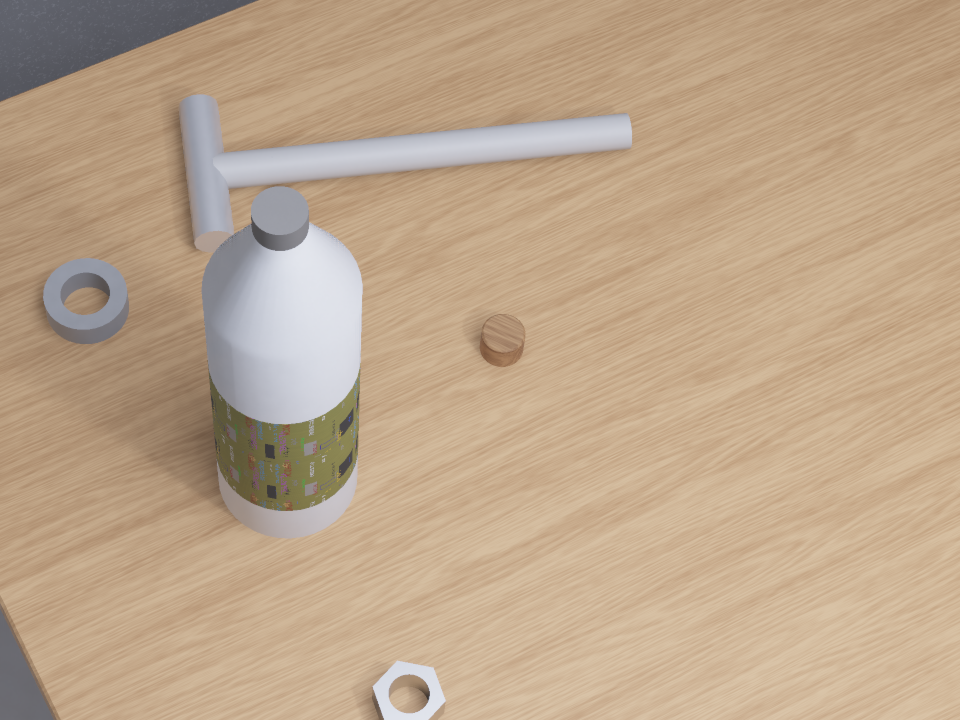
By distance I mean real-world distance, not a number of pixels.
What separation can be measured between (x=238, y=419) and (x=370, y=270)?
0.819ft

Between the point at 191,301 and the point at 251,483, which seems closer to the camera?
the point at 251,483

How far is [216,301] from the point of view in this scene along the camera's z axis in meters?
1.272

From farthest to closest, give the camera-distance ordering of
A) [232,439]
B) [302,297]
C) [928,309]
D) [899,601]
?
[928,309] → [899,601] → [232,439] → [302,297]

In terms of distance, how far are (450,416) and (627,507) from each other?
129 mm

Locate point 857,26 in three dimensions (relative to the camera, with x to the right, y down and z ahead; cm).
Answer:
(27.1, -24.0, 169.4)

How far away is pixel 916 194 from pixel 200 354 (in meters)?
0.504

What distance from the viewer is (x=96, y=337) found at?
5.009ft

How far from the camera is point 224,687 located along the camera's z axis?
1423mm

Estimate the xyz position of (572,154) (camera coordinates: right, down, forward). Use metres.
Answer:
(0.063, -0.141, 1.616)

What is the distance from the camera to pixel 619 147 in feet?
5.302

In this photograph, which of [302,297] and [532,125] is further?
[532,125]

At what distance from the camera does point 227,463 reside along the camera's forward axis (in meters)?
1.419

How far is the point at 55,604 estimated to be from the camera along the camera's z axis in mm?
1443

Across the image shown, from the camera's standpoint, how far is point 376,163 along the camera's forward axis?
62.58 inches

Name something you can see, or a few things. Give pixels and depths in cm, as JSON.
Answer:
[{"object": "nut", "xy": [408, 679], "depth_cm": 142.0}, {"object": "hammer", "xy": [363, 156], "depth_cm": 158.7}]

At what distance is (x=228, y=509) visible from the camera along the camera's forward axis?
1.481 meters

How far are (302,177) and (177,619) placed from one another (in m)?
0.323
